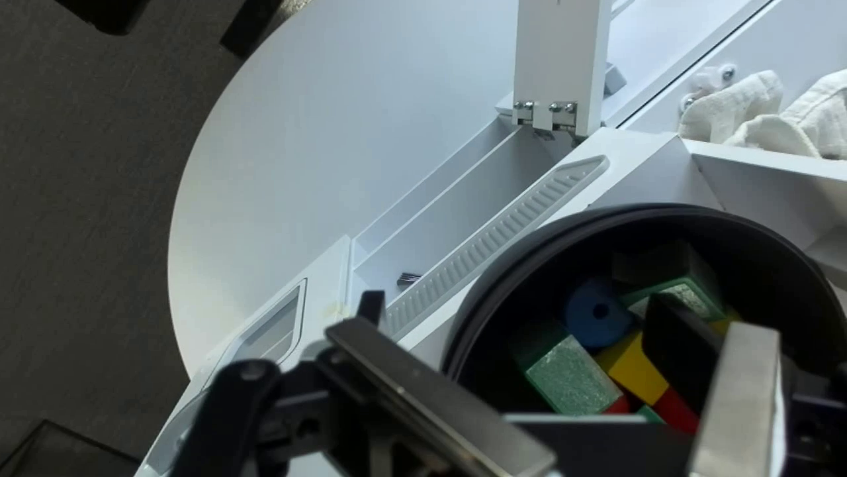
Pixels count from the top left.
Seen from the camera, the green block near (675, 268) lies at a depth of 188mm.
